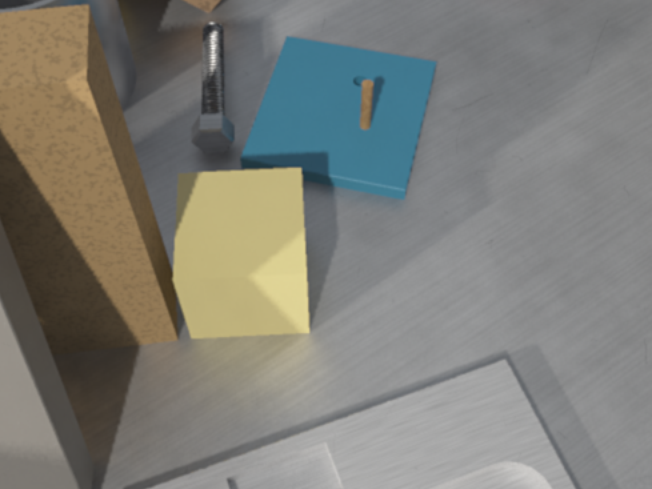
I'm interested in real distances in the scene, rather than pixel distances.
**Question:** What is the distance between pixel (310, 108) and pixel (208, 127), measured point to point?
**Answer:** About 5.5 centimetres.

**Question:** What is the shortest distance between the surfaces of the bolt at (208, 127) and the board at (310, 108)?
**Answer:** About 0.6 centimetres.

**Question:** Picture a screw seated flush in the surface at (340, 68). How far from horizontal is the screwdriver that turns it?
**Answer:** About 90 deg.

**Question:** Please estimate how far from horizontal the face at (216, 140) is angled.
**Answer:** About 90 deg.

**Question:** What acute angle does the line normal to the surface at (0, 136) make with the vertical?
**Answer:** About 90 deg.

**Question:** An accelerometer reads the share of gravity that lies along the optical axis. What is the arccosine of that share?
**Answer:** About 32 deg.

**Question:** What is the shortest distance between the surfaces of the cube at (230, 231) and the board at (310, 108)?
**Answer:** About 3.1 centimetres.

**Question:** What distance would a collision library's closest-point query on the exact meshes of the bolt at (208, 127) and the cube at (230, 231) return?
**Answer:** About 5.1 centimetres.

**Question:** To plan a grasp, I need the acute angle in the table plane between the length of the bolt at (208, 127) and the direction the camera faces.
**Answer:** About 4 deg.

